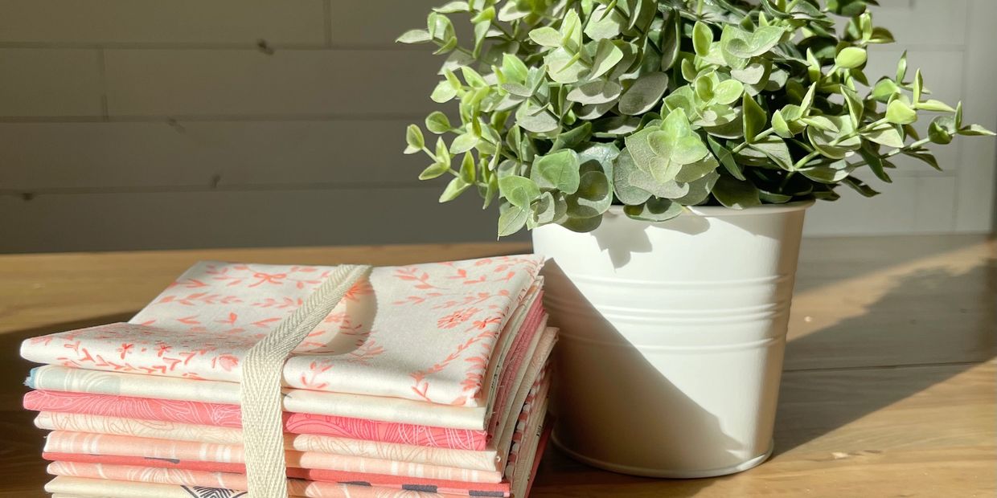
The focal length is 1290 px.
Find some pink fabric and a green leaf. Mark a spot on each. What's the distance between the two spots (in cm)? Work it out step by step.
Pink fabric: pixel (344, 351), depth ≈ 53.9 cm
Green leaf: pixel (654, 210), depth ≈ 55.0 cm
Difference across the image ≈ 14.4 cm
Depth difference = 55.0 - 53.9 = 1.1 cm
Total distance = sqrt(difference across the image^2 + depth difference^2) = sqrt(14.4^2 + 1.1^2) = 14.4 cm
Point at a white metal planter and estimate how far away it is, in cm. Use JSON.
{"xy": [671, 336], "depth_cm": 57.3}
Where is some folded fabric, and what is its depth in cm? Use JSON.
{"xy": [291, 420], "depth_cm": 51.7}
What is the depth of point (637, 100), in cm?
54.6
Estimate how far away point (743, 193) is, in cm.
54.9
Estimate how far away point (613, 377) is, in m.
0.59
